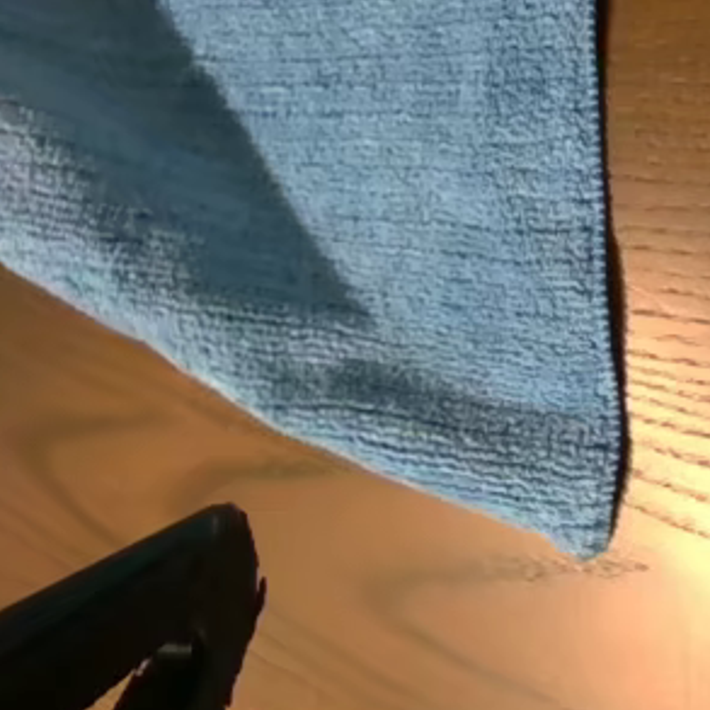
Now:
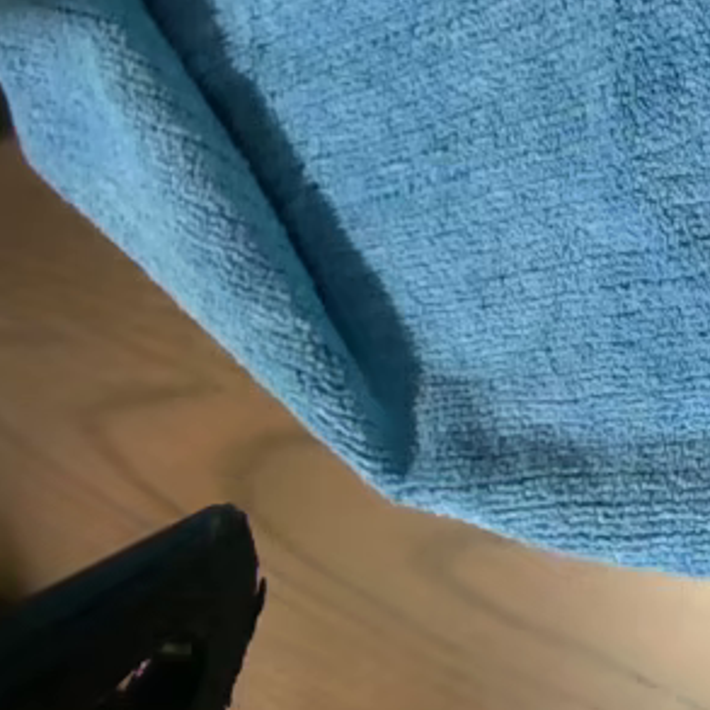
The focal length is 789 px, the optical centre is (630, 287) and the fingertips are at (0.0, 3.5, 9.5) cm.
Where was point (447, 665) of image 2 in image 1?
[392, 705]
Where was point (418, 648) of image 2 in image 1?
[362, 688]
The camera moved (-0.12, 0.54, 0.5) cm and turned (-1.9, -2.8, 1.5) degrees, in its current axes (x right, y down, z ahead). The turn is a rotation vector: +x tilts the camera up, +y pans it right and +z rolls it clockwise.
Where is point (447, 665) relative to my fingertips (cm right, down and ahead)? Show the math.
In image 1: (392, 705)
Lens distortion: small
Without the rotation = (392, 705) rotated by (1.9, 2.8, -1.5) degrees = (447, 672)
Disparity in y = 672 - 665 = 7 px, too small to triangulate
Depth ≈ 27.3 cm
Right of the camera = (x - centre x) * depth / focal length = (447 - 630) * 27.3 / 789 = -6.3 cm
Down from the camera = (y - centre y) * depth / focal length = (665 - 287) * 27.3 / 789 = 13.1 cm
Offset = (right, down, depth) - fingertips = (-6.3, 13.1, 27.3) - (0.0, 3.5, 9.5) = (-6.3, 9.6, 17.8) cm
Between the fingers? no
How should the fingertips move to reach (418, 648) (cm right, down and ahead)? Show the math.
In image 1: (362, 688)
Lens distortion: small
Without the rotation = (362, 688) rotated by (1.9, 2.8, -1.5) degrees = (418, 656)
Disparity in y = 656 - 648 = 8 px, too small to triangulate
Depth ≈ 27.8 cm
Right of the camera = (x - centre x) * depth / focal length = (418 - 630) * 27.8 / 789 = -7.5 cm
Down from the camera = (y - centre y) * depth / focal length = (648 - 287) * 27.8 / 789 = 12.7 cm
Offset = (right, down, depth) - fingertips = (-7.5, 12.7, 27.8) - (0.0, 3.5, 9.5) = (-7.5, 9.2, 18.3) cm
Between the fingers? no
